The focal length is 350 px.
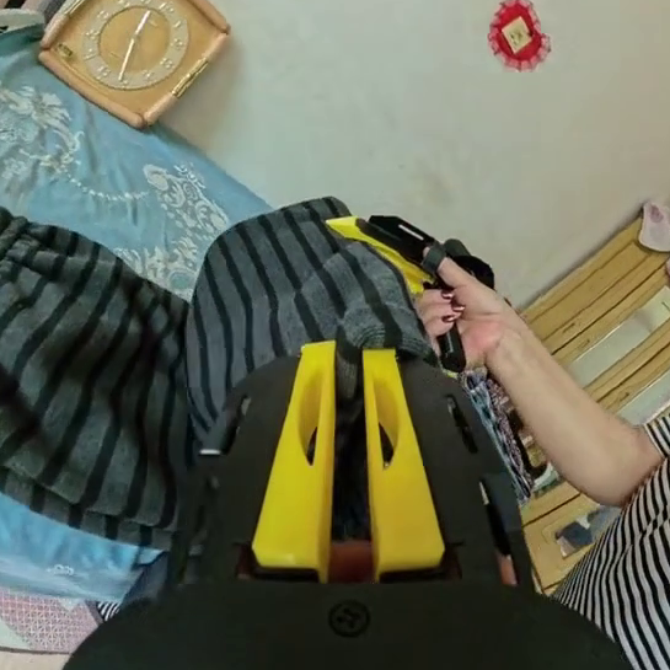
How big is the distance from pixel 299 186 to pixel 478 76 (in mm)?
696

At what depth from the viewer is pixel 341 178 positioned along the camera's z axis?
3.682 ft

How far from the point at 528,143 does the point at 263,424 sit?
1.511 m

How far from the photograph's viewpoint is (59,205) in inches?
14.40

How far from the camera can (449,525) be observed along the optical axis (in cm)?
6.3

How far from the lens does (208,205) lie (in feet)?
2.429

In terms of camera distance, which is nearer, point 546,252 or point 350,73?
point 350,73

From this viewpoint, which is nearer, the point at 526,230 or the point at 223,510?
the point at 223,510

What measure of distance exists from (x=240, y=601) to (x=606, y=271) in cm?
251.1

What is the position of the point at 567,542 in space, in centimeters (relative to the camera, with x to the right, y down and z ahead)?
(125.7, 110.6, 139.0)

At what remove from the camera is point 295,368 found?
10.8cm

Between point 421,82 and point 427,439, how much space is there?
115.1cm

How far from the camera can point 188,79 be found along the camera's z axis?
2.185 feet

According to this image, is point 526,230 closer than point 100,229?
No

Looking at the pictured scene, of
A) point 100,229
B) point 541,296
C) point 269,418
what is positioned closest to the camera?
point 269,418

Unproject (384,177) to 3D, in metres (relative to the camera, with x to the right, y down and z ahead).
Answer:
(0.171, -0.562, 1.159)

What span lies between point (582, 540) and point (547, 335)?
120.2 centimetres

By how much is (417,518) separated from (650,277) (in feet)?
8.151

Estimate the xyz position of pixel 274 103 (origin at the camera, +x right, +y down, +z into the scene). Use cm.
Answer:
(-17.5, -65.8, 85.9)

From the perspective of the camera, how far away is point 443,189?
4.106 ft

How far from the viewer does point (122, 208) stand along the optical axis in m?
0.479

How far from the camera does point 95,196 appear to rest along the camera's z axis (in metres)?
0.437

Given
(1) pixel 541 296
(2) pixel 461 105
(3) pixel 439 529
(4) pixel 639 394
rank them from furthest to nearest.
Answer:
(1) pixel 541 296, (4) pixel 639 394, (2) pixel 461 105, (3) pixel 439 529
